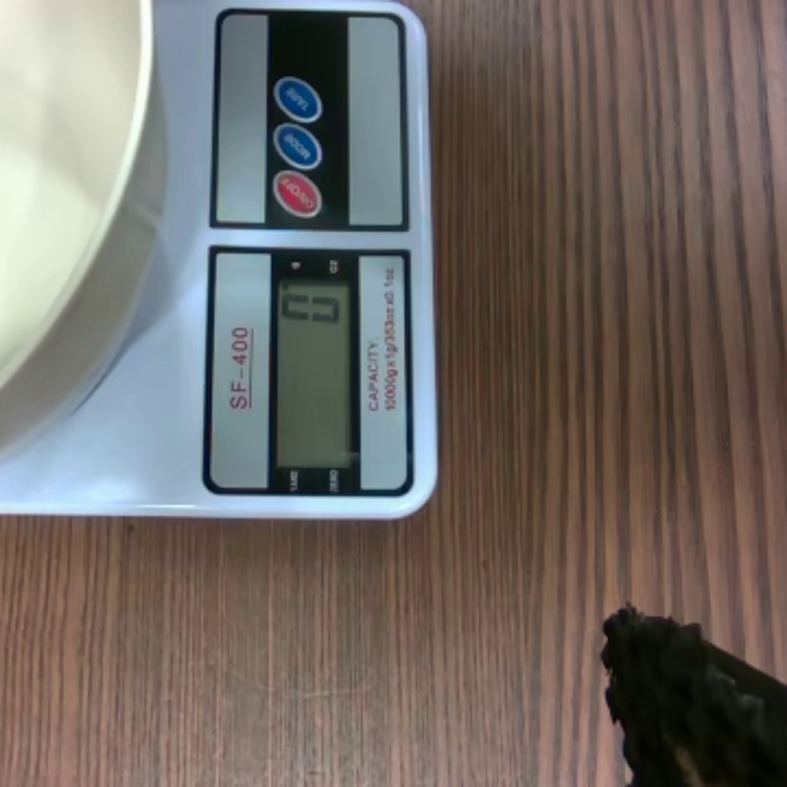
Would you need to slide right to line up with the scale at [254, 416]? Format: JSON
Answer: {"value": false}
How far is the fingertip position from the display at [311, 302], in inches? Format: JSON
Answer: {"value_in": 4.6}
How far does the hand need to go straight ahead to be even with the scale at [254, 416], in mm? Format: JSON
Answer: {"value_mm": 98}
